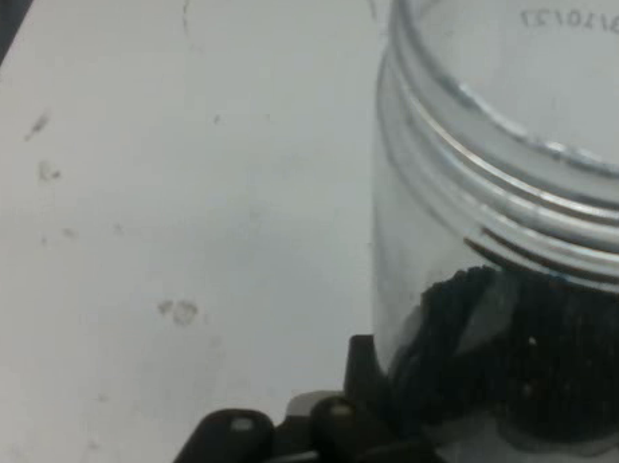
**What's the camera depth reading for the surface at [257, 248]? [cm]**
The distance from the camera to the surface at [257, 248] is 42.5 cm.

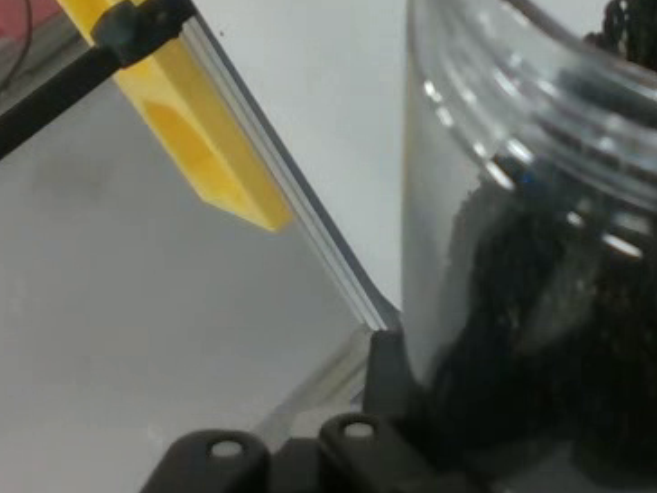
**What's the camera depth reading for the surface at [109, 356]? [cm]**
The distance from the camera to the surface at [109, 356] is 133.2 cm.

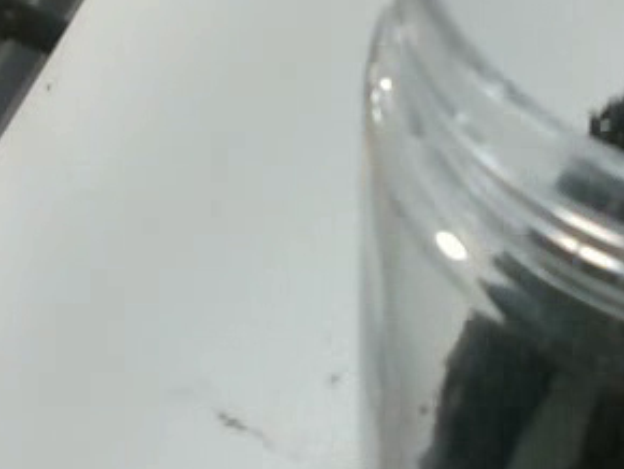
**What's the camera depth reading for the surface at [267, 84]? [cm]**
The distance from the camera to the surface at [267, 84] is 61.8 cm.

